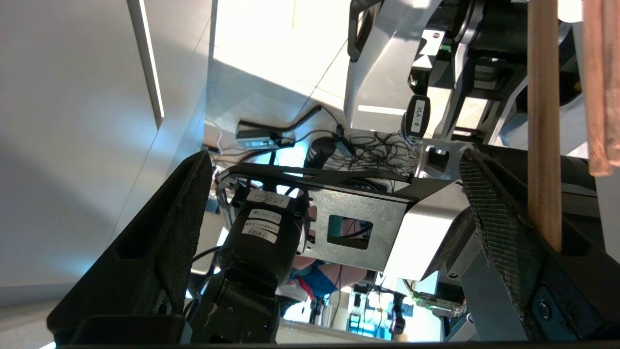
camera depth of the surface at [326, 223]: 39.3 cm
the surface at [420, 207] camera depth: 33.3 cm
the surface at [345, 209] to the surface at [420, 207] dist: 8.4 cm
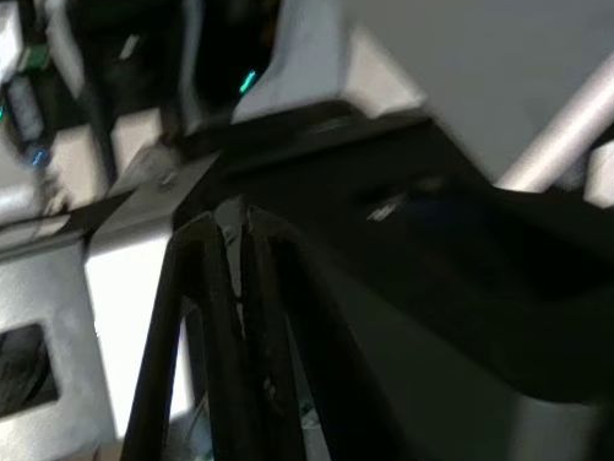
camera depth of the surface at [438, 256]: 40.1 cm
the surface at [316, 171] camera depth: 48.9 cm
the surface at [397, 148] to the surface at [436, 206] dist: 7.4 cm
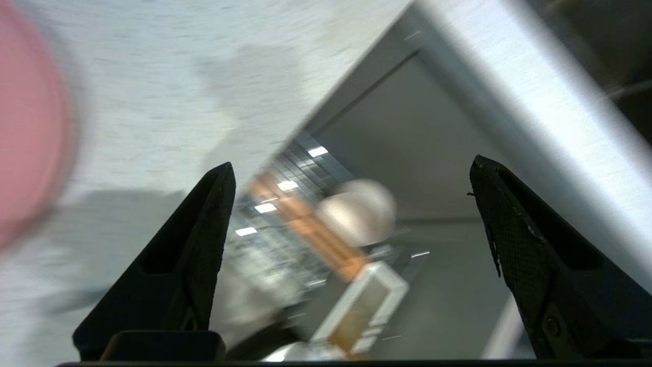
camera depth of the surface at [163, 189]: 22.8 cm
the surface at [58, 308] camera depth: 19.6 cm
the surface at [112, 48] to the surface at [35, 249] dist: 13.8 cm
